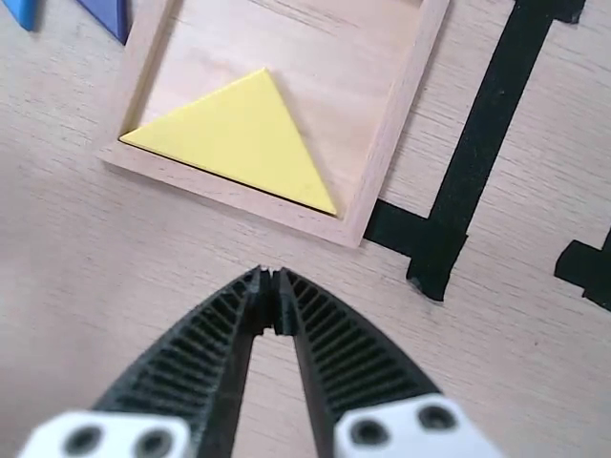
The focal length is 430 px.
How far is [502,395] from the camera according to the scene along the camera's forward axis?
0.651 ft

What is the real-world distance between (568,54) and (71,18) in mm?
219

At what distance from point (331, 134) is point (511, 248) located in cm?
9.6

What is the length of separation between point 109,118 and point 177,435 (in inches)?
5.80

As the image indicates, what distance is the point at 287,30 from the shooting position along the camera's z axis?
0.617 ft

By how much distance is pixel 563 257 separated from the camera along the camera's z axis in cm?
19.6

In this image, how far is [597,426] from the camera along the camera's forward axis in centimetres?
20.0

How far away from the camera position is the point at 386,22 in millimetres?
189

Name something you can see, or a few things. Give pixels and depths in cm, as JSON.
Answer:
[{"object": "tray", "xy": [392, 124], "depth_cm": 18.6}]

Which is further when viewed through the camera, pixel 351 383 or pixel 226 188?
pixel 226 188

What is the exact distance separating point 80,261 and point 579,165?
0.742 feet

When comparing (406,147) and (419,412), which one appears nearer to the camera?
(419,412)

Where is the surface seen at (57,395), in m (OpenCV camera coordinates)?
(-0.108, 0.077, 0.194)

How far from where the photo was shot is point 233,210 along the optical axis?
19.2 centimetres

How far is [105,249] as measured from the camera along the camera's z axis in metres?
0.192

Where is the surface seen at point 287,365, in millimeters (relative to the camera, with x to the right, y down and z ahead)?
(-5, 65, 196)

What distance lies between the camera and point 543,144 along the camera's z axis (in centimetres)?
19.4
